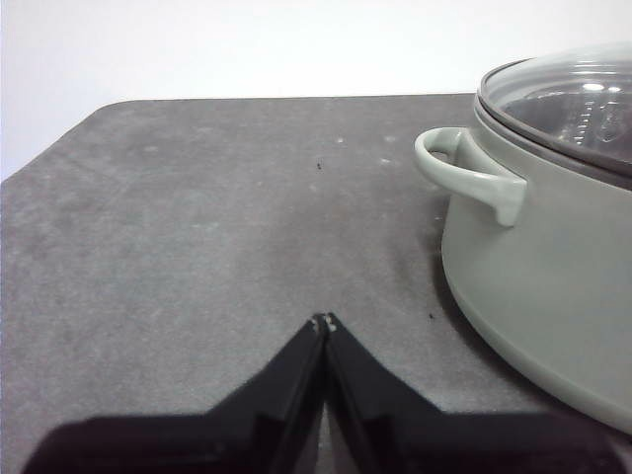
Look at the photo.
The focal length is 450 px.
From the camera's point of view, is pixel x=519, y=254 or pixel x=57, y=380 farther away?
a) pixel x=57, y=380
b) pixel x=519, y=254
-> a) pixel x=57, y=380
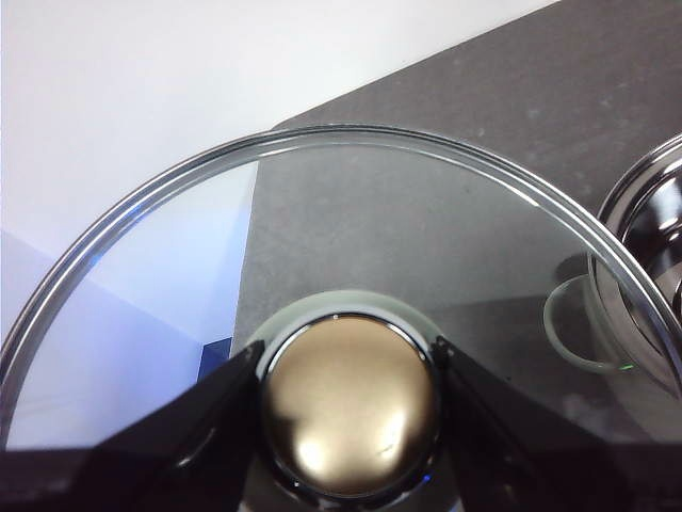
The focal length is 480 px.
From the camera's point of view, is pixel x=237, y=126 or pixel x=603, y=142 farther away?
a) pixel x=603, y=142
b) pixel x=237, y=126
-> b) pixel x=237, y=126
